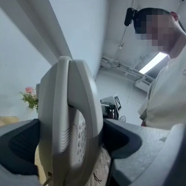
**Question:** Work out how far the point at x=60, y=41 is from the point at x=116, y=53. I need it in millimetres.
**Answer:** I'd say 2447 millimetres.

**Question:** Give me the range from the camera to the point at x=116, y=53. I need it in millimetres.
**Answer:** 2433 millimetres or so.

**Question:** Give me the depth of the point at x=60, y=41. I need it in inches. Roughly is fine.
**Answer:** It's 18 inches away.

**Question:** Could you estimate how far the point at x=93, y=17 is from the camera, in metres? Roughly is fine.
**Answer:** 0.65 metres.

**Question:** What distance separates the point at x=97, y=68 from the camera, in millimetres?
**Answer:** That's 2714 millimetres.

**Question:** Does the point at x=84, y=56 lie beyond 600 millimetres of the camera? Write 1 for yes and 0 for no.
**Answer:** 1

